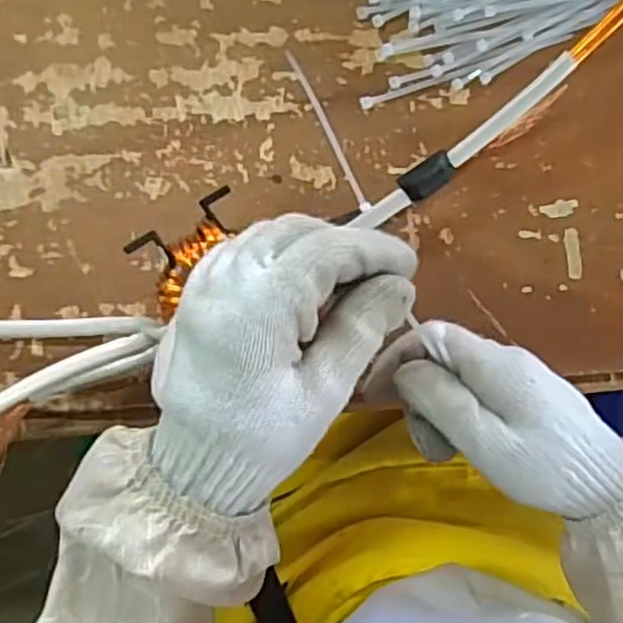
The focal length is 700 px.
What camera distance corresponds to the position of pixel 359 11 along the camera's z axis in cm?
45.1

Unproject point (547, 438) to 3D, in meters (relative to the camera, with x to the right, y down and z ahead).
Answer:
(0.110, 0.059, 0.309)

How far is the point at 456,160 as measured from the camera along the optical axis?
37.5 cm

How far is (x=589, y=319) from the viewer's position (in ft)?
1.400

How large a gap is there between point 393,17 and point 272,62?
8.2cm

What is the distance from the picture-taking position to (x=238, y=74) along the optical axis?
45.6cm

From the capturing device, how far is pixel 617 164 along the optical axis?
0.433 metres

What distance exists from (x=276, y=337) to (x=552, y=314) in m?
0.230

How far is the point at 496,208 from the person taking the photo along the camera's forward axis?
437 mm

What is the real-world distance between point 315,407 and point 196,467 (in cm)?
5.0

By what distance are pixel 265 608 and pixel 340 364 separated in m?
0.260

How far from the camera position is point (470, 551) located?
0.468 meters

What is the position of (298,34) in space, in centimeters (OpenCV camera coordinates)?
(-0.5, -17.7, 45.9)

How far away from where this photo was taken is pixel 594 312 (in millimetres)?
427

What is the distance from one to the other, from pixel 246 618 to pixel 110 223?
266mm

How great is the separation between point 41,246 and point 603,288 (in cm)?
34.5

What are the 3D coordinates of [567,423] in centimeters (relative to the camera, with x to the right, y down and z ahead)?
(12.1, 5.3, 31.3)

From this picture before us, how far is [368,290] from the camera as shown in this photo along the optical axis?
284mm
